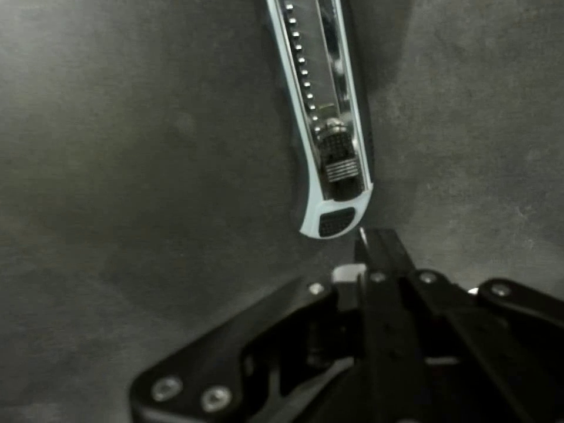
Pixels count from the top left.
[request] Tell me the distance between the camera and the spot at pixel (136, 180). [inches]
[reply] The spot at pixel (136, 180) appears at a camera distance of 8.6 in.
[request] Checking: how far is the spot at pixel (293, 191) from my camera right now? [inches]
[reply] Relative to the camera, the spot at pixel (293, 191) sits at a depth of 8.8 in.
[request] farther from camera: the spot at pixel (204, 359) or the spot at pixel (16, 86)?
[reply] Of the pair the spot at pixel (204, 359) and the spot at pixel (16, 86), the one farther out is the spot at pixel (16, 86).
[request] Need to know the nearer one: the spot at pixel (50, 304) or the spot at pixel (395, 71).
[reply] Comparing the spot at pixel (50, 304) with the spot at pixel (395, 71), the nearer to the camera is the spot at pixel (395, 71).
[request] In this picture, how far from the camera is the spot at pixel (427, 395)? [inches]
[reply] From where the picture was taken, the spot at pixel (427, 395) is about 2.9 in away.
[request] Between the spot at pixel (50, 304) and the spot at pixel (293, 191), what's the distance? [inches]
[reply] Measured in 3D, the distance from the spot at pixel (50, 304) to the spot at pixel (293, 191) is 6.3 in.
